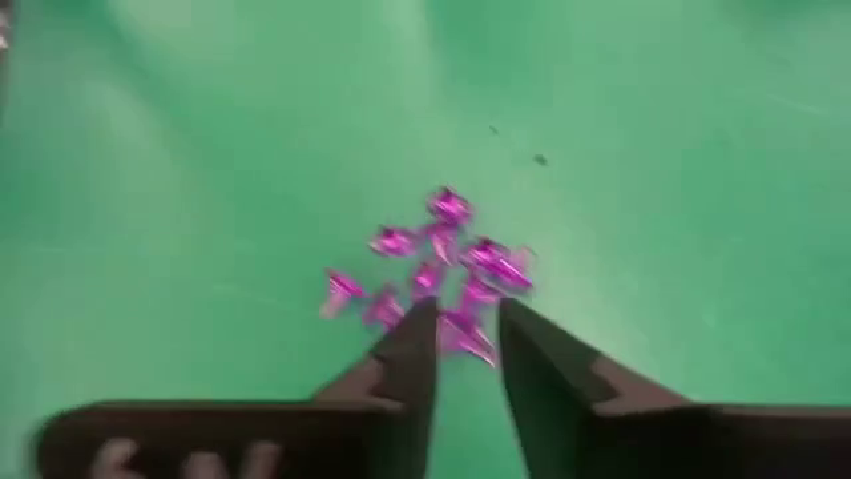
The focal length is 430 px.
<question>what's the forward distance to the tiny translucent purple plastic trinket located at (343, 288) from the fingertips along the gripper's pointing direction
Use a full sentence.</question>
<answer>Looking down the gripper's axis, the fingertips are behind the tiny translucent purple plastic trinket located at (343, 288) by 9.2 centimetres.</answer>
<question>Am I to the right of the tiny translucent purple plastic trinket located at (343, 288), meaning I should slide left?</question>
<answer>yes</answer>
